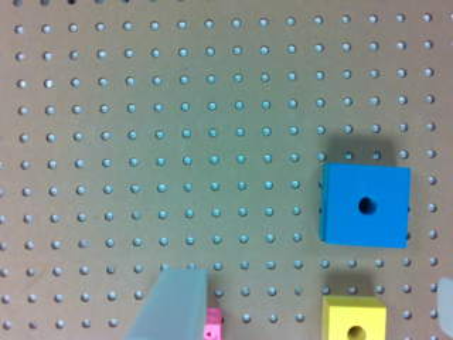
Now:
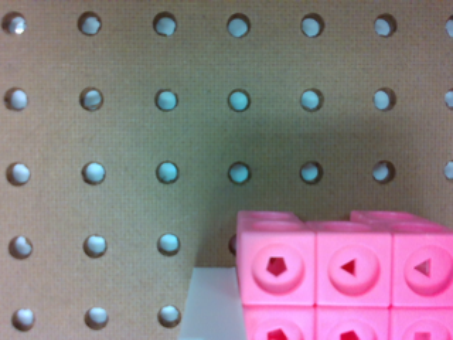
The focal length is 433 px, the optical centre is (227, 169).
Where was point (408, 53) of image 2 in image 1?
[225, 249]
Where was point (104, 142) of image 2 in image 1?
[116, 284]
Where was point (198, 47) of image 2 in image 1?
[149, 249]
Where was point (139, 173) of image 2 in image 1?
[128, 295]
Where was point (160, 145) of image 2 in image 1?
[136, 285]
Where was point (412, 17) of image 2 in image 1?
[226, 236]
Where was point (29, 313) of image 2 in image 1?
out of view
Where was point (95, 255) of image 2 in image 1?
[113, 325]
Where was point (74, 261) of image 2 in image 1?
[106, 328]
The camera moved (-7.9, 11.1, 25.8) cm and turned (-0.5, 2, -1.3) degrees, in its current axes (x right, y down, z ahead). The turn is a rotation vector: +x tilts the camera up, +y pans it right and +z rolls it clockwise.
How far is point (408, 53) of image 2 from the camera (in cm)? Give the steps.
Same point in image 1: (225, 249)
Lens distortion: small
With the camera's turn undone = (225, 249) rotated by (0.5, -2, 1.3) degrees = (208, 245)
Parallax in x = 208 - 408 = -200 px
Pixels from centre = 208 - 227 = -19 px
Depth = (focal length · move right - pixels from centre · move ahead) / parallax = (433 · (-7.9) - (-19) · 25.8) / (-200) = (-3420.7 - (-490.2)) / (-200) = -2930.5 / (-200) = 14.7 cm
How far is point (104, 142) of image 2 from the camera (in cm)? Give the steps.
Same point in image 1: (116, 284)
Lens distortion: small
With the camera's turn undone = (116, 284) rotated by (0.5, -2, 1.3) degrees = (97, 278)
Parallax in y = 278 - 142 = 136 px
Pixels from centre = 278 - 169 = 109 px
Depth = (focal length · move down - pixels from centre · move ahead) / parallax = (433 · 11.1 - 109 · 25.8) / 136 = (4806.3 - 2812.2) / 136 = 1994.1 / 136 = 14.7 cm
